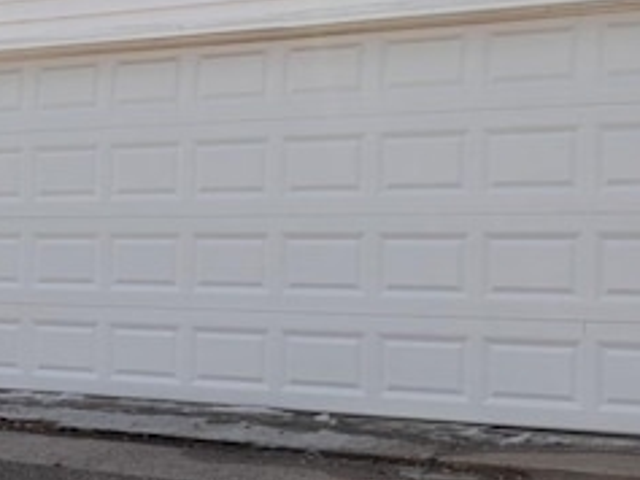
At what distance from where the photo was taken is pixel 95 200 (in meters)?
7.80

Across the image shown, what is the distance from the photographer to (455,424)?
6490mm

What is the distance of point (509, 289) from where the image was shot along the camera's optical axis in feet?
21.1

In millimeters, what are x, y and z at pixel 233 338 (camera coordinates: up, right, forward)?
(-655, -563, 7329)

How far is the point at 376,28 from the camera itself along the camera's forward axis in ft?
22.4

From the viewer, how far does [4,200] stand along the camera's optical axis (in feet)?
26.7

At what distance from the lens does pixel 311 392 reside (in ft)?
23.1

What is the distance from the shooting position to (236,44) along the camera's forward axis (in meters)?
7.35

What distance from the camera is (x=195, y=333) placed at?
24.5 feet

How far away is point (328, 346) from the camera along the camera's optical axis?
23.0ft
